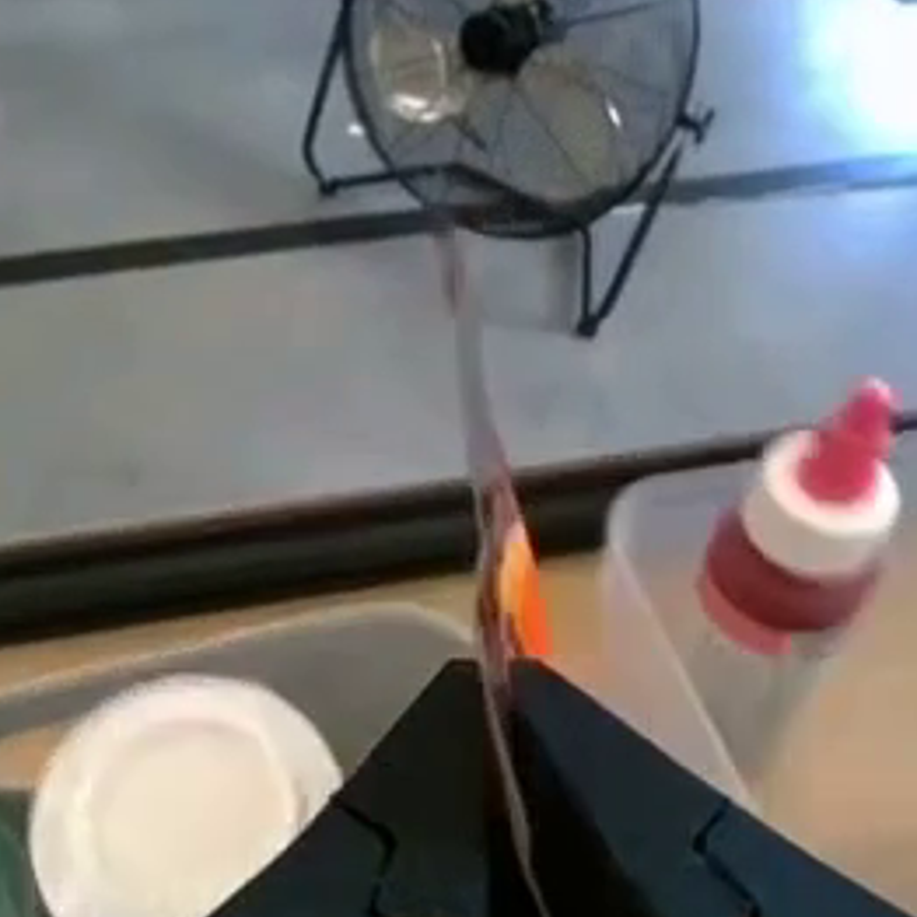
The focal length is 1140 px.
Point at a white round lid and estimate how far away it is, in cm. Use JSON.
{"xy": [187, 782], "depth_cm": 16.1}
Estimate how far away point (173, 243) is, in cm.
177.6
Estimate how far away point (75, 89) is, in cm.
204.8
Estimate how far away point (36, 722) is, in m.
0.22
